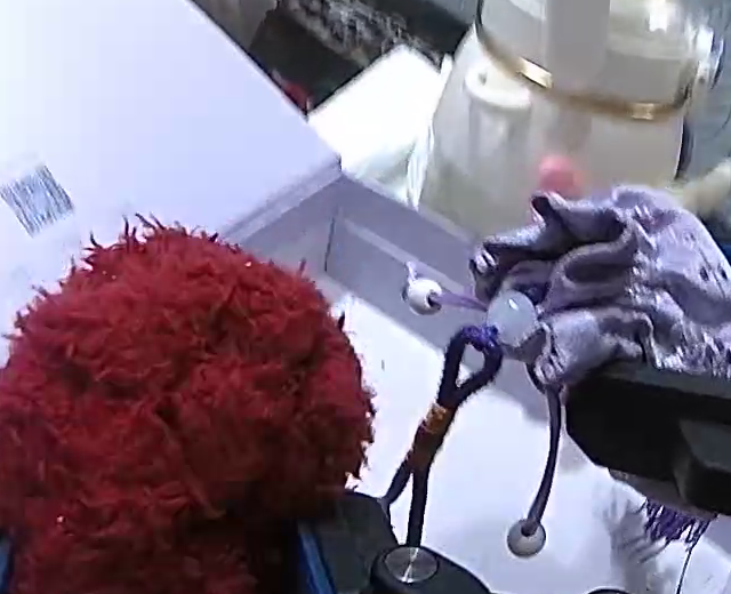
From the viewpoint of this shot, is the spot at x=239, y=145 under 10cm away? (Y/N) N.
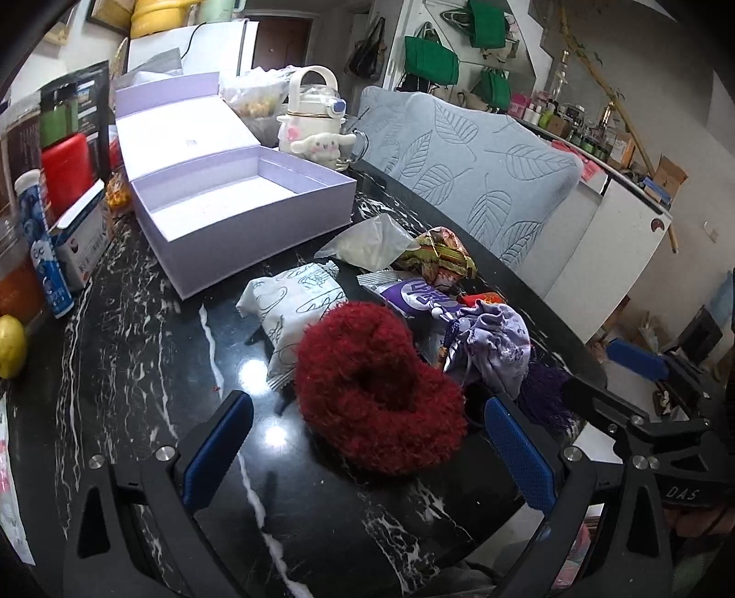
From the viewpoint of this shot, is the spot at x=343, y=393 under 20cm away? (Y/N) Y.
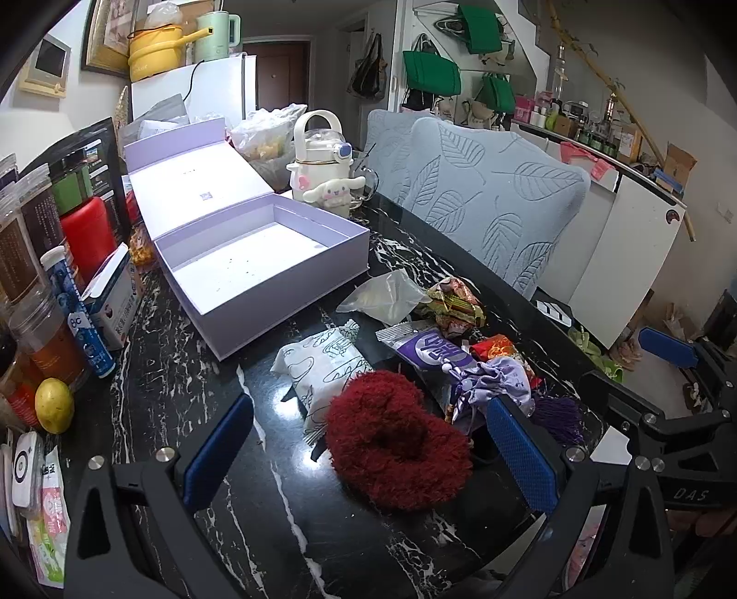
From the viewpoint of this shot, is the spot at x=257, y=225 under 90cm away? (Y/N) Y.
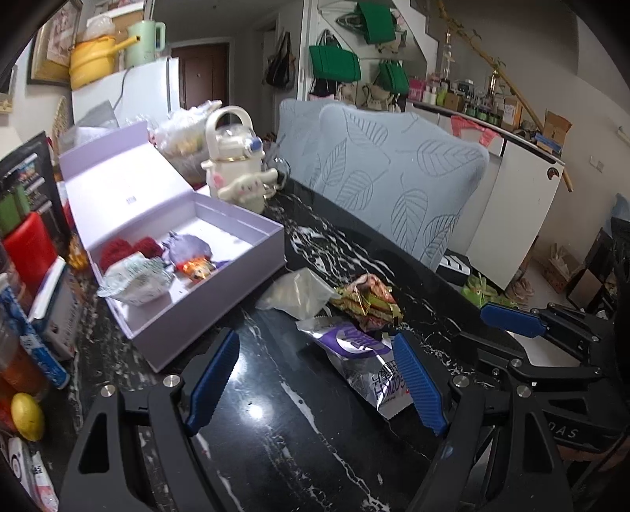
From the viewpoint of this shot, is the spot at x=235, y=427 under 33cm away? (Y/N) Y.
